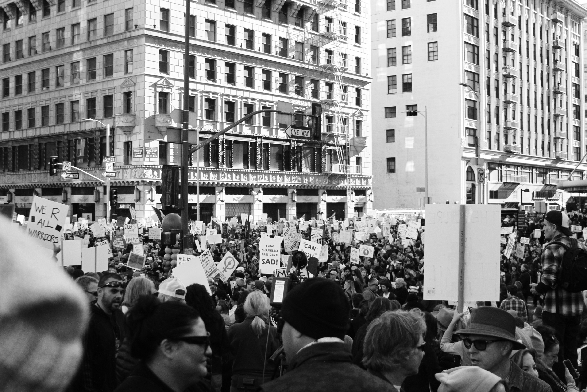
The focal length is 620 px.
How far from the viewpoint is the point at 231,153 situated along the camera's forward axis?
52.6 m

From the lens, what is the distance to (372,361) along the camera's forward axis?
148 inches

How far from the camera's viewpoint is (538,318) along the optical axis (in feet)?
30.2

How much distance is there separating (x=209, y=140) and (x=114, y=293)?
13.7m

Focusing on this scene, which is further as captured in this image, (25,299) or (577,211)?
(577,211)

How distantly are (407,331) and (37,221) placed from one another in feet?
28.0

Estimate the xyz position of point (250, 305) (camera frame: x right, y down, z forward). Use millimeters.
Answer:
(-467, 1181, 6773)

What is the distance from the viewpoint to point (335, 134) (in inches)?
2328

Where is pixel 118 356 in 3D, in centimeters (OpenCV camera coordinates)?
(-117, 107, 419)

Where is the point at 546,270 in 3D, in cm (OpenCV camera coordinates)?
(298, 88, 737)

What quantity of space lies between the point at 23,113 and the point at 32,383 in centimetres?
6055

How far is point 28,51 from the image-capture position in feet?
183

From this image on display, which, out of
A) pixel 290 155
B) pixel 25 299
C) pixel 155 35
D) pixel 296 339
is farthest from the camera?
pixel 290 155

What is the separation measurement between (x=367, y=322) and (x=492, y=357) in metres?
2.27

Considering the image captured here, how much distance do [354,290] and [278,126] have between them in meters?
43.6

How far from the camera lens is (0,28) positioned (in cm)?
5903

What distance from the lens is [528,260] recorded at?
18.4 m

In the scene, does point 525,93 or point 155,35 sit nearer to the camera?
point 155,35

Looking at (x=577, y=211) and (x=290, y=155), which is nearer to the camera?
(x=577, y=211)

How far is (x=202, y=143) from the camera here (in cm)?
1842

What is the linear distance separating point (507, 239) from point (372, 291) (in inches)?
622

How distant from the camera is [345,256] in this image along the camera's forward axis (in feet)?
74.4

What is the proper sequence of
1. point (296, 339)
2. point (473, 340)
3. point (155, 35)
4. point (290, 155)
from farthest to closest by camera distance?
1. point (290, 155)
2. point (155, 35)
3. point (473, 340)
4. point (296, 339)
